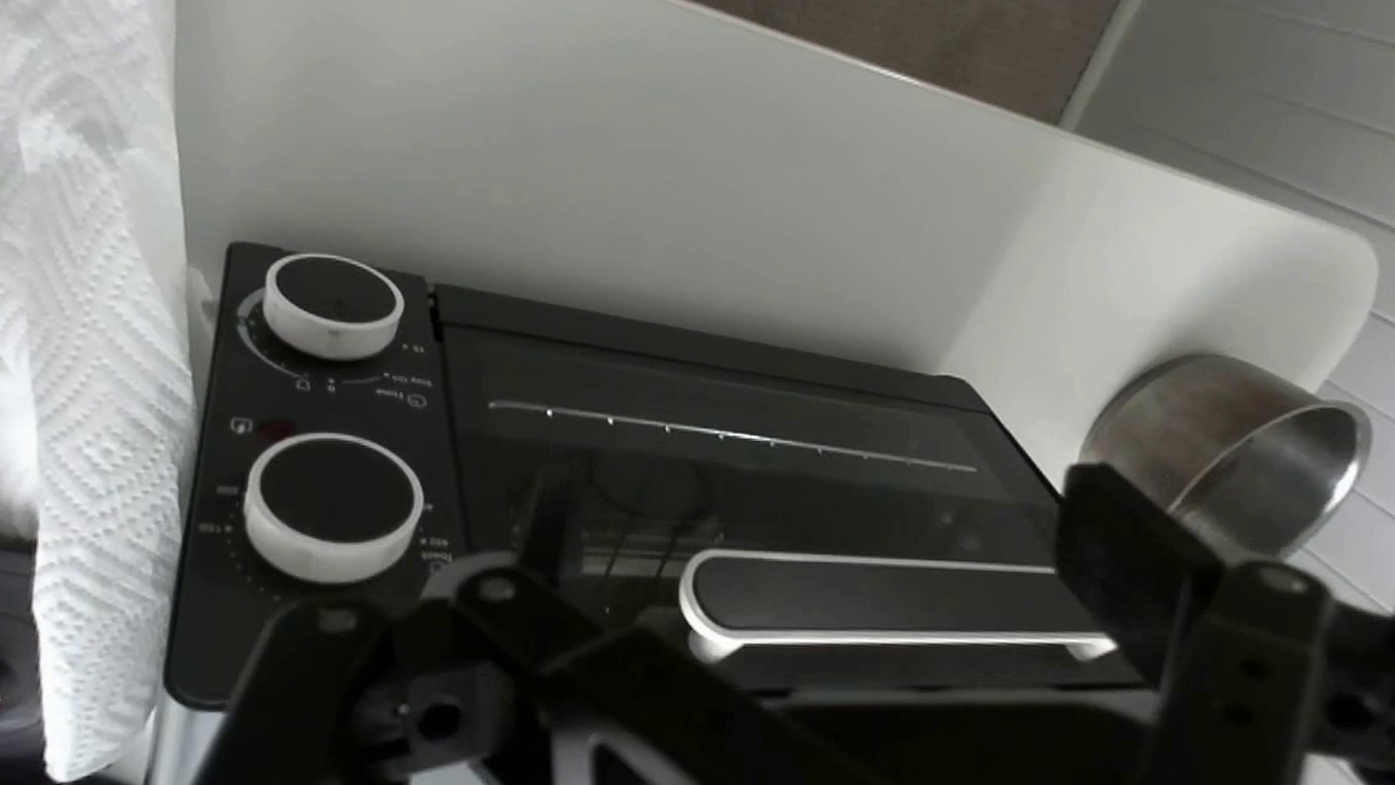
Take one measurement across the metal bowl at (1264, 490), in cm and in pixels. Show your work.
Actual span: about 14.2 cm
Edge pixels: (1139, 378), (1333, 511)
Span in pixels = sqrt((1333 - 1139)^2 + (511 - 378)^2) = 235 px
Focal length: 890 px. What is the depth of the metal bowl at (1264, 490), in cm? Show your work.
Distance from the camera = focal length * actual span / span in pixels = 890 * 14.2 / 235 = 53.8 cm
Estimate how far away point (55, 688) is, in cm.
28.7
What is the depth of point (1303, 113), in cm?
101.3
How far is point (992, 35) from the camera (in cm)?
119.7
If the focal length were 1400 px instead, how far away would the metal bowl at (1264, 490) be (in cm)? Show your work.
Distance from the camera = focal length * actual span / span in pixels = 1400 * 14.2 / 235 = 84.6 cm
